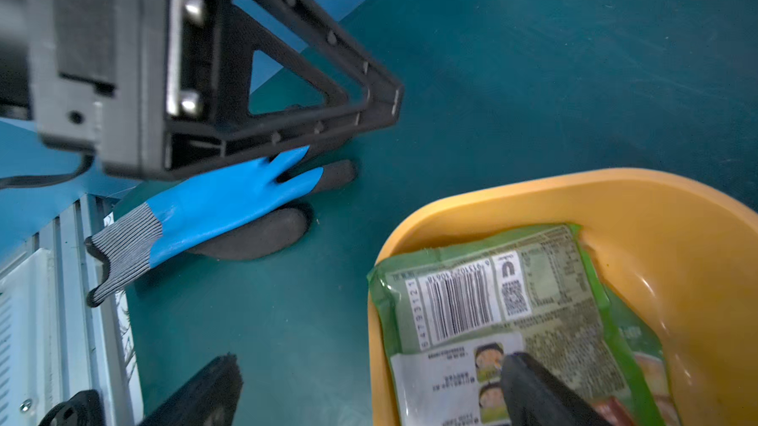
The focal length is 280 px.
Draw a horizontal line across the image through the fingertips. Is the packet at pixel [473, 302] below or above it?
above
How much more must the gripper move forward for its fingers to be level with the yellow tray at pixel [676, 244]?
5.6 cm
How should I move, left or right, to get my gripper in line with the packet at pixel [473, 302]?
right
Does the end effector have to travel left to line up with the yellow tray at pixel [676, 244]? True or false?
false
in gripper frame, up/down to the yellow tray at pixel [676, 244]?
1.4 cm up
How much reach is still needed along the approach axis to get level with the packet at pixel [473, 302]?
4.5 cm
